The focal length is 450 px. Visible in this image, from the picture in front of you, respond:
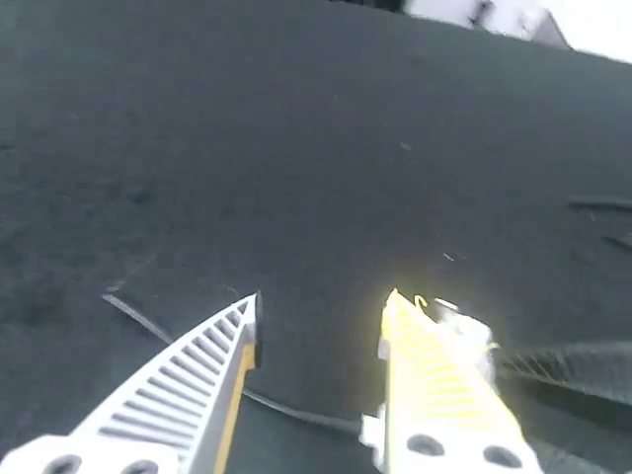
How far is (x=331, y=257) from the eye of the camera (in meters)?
0.247

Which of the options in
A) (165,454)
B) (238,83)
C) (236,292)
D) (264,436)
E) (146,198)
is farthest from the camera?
(238,83)

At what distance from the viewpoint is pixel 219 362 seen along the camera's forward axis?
0.094 m

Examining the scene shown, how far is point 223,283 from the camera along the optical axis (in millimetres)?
227

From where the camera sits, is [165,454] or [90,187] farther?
[90,187]

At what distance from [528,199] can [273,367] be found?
20.5 cm

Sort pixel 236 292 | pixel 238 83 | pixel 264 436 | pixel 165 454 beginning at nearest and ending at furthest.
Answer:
pixel 165 454 < pixel 264 436 < pixel 236 292 < pixel 238 83

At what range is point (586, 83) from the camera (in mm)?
389

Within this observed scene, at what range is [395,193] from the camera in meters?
0.282

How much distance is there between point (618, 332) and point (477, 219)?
0.321 feet

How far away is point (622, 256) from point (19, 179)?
35.9cm

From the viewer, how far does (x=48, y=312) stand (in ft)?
0.673

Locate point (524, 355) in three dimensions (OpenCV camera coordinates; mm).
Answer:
(77, 44, 158)

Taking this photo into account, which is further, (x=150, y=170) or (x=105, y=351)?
(x=150, y=170)

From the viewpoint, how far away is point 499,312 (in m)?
0.246

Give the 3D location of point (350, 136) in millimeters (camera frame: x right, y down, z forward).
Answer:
(31, -63, 304)

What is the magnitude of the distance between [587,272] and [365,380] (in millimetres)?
161

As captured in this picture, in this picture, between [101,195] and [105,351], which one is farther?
[101,195]

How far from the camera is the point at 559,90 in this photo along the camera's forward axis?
377 mm

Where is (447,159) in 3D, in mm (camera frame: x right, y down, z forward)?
(98, -48, 308)

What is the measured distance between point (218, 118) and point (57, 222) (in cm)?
11.6

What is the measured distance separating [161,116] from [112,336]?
0.471 ft

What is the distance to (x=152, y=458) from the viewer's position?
0.066 metres
